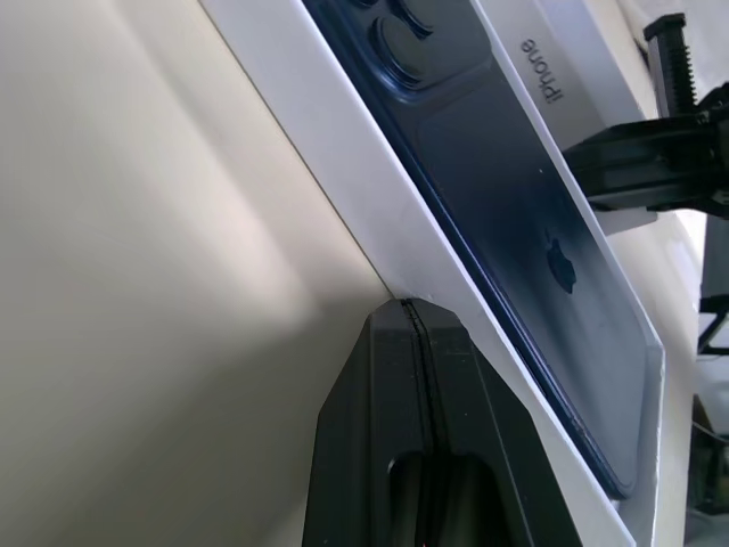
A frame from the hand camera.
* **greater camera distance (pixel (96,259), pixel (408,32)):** Pixel (408,32)
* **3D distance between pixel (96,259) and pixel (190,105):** 3.5 centimeters
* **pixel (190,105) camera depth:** 8.5 centimeters
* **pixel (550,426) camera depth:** 9.2 centimeters
